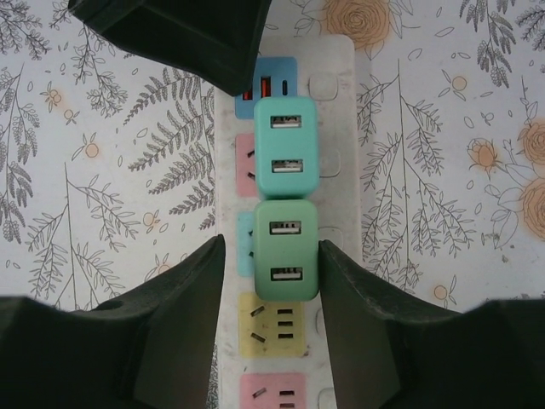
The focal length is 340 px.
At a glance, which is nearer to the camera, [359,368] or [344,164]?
[359,368]

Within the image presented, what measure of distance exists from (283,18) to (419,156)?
124 mm

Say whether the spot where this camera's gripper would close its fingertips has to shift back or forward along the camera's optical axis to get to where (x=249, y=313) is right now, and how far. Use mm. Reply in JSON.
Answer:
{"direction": "forward", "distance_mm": 25}

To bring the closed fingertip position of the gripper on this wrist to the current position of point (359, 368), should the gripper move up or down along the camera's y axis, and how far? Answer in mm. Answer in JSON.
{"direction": "down", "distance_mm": 18}

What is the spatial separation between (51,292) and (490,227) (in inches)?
10.83

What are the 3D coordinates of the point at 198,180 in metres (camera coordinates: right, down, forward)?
(-0.047, -0.014, 0.209)

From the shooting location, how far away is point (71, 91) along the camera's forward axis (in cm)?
21.2

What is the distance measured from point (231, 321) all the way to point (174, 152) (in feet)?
0.354

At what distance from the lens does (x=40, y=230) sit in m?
0.206

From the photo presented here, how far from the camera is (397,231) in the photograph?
20.7 centimetres

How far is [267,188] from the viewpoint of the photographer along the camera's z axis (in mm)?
132

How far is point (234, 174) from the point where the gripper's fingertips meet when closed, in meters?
0.049

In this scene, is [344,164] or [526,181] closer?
[344,164]

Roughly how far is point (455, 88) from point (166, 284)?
0.697 ft

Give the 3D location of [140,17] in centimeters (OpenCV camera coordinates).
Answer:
(-4.9, -6.7, 12.1)

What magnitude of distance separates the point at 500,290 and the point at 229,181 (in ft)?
0.586

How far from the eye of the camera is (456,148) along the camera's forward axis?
211mm

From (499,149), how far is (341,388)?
18.9cm

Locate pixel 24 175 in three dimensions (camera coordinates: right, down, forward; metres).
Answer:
(-0.157, -0.017, 0.208)

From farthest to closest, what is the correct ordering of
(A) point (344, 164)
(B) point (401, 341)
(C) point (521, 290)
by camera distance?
(C) point (521, 290)
(A) point (344, 164)
(B) point (401, 341)

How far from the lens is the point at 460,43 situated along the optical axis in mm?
215

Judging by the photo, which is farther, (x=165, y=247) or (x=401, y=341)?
(x=165, y=247)

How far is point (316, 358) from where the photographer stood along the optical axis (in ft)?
0.568

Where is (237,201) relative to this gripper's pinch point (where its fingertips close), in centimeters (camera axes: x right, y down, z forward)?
(-1.8, -2.0, 2.8)

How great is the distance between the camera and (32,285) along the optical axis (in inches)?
8.04

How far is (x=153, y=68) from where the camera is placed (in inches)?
8.37

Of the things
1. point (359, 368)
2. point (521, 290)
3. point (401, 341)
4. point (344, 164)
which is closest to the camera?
point (401, 341)
